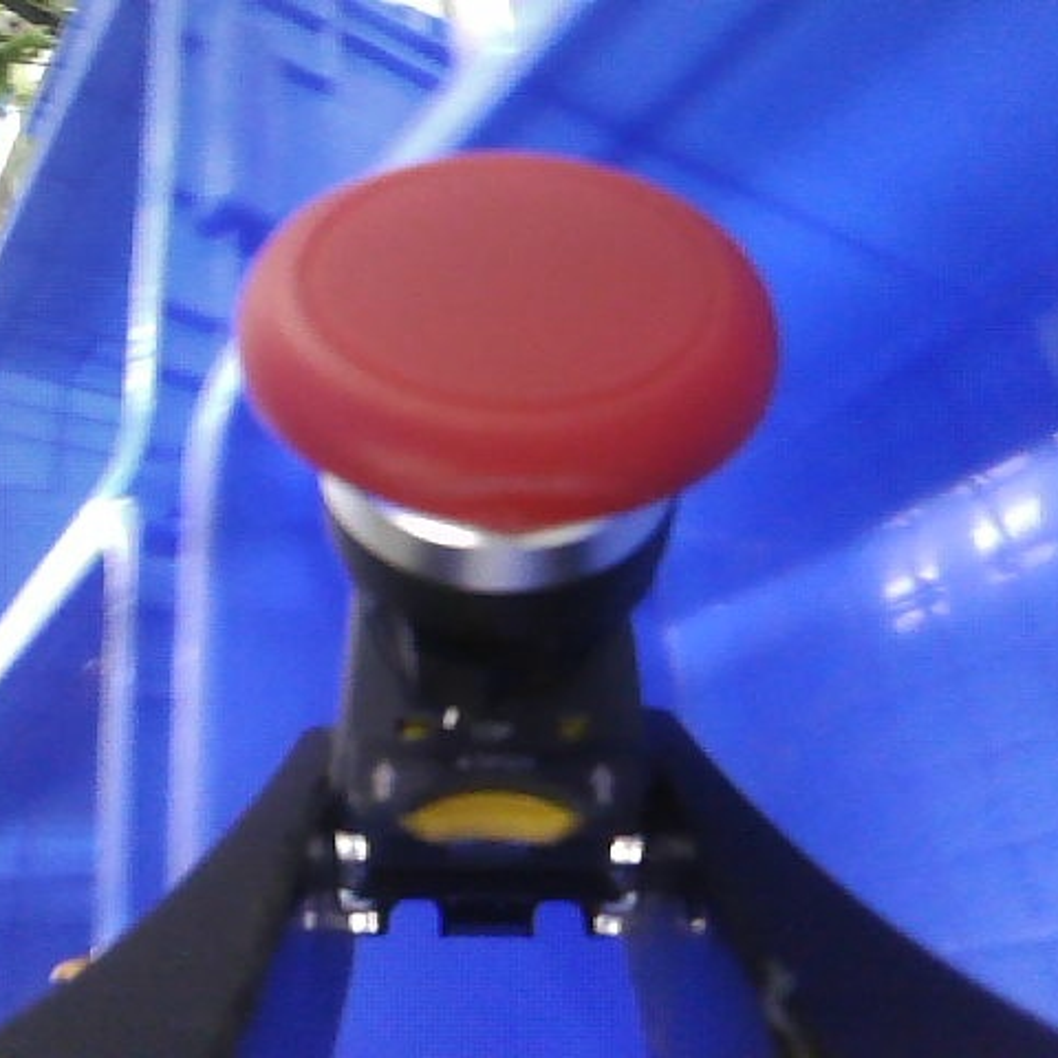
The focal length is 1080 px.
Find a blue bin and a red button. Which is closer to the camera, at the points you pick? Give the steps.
Blue bin: at (911, 611), depth ≈ 29.2 cm
Red button: at (514, 342), depth ≈ 7.1 cm
Comparison: 7.1 < 29.2
Closer to the camera: red button
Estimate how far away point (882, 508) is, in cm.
30.4
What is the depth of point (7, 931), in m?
0.642
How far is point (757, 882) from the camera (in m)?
0.078
